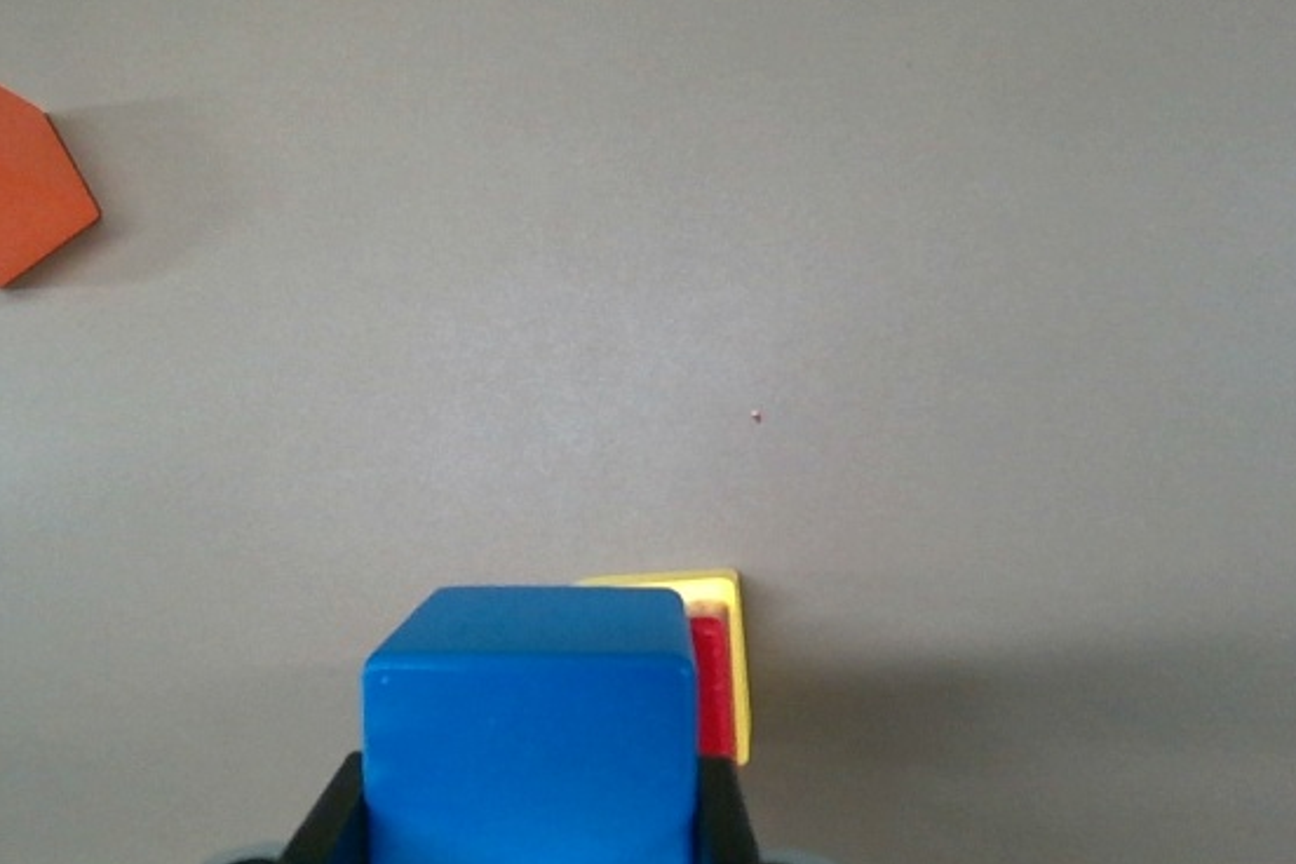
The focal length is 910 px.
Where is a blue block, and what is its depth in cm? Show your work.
Pixel: (529, 773)
Opposite edges: (365, 778), (698, 778)
Size in pixels = 698 - 365 = 333 px
Actual size ≈ 5.0 cm
Distance = focal length × actual size / size in pixels = 910 × 5.0 / 333 = 13.7 cm
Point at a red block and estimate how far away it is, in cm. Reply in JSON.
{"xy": [719, 689], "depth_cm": 20.8}
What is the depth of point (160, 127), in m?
0.328
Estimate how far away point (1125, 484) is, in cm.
27.0
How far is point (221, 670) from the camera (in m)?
0.315
